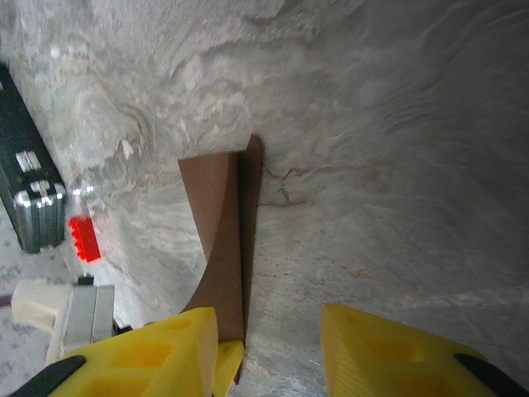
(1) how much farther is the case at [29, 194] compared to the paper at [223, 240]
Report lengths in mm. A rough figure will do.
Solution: 258mm
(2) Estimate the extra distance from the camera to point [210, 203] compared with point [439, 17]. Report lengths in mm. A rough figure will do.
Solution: 112mm
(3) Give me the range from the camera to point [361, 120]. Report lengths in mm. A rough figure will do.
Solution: 129mm
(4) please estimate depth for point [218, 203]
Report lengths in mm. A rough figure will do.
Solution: 206mm
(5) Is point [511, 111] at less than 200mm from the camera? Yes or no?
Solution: yes
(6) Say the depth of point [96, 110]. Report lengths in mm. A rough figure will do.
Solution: 325mm
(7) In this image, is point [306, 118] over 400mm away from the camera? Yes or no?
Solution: no
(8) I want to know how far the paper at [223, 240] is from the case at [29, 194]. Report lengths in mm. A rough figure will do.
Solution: 411mm
